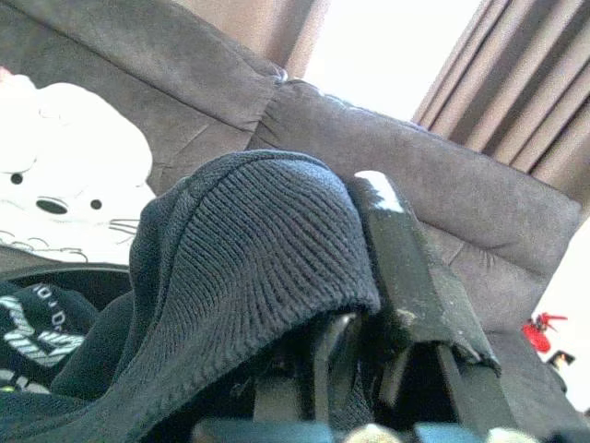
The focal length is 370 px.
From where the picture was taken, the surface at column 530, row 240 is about 35.9 inches away.
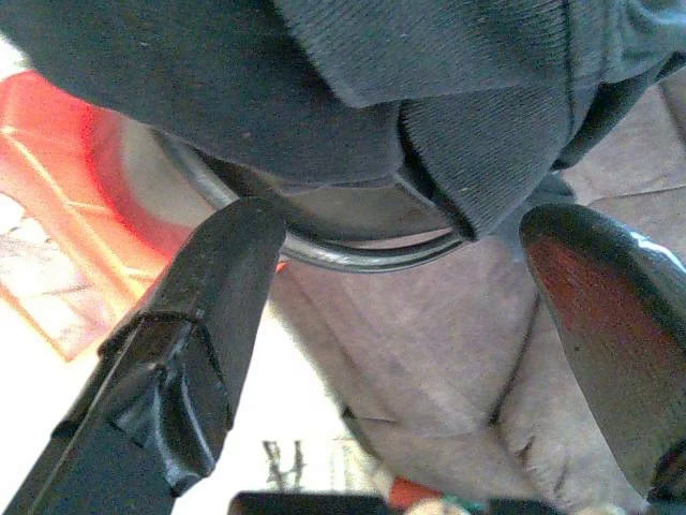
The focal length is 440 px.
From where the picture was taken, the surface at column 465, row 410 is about 26.9 inches away.
